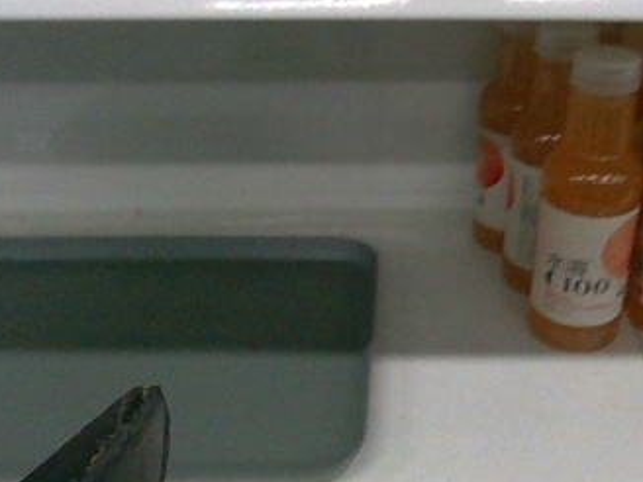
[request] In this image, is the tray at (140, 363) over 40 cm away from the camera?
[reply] yes
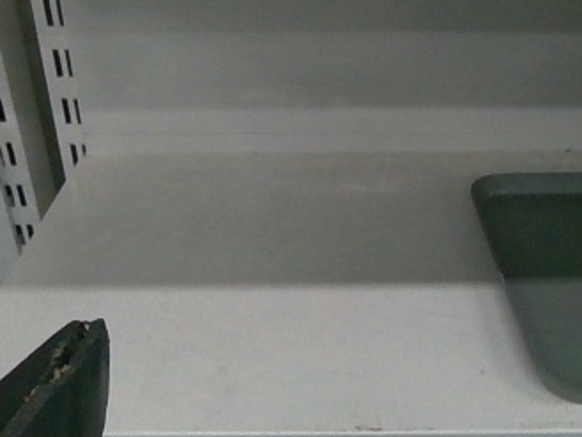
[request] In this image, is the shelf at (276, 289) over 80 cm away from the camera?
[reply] no
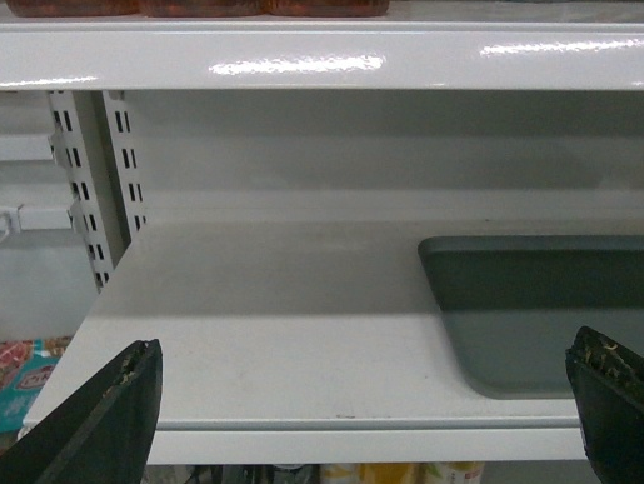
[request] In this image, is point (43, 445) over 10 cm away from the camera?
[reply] no
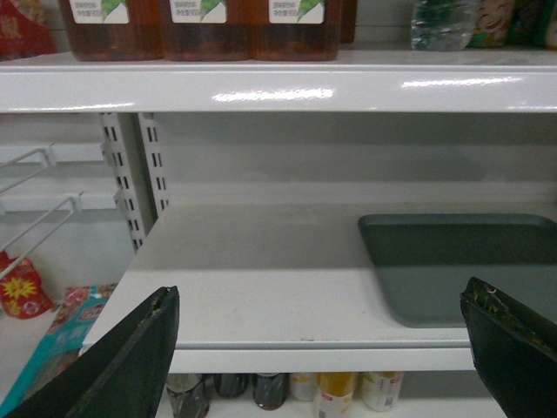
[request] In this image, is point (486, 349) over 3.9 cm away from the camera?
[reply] yes
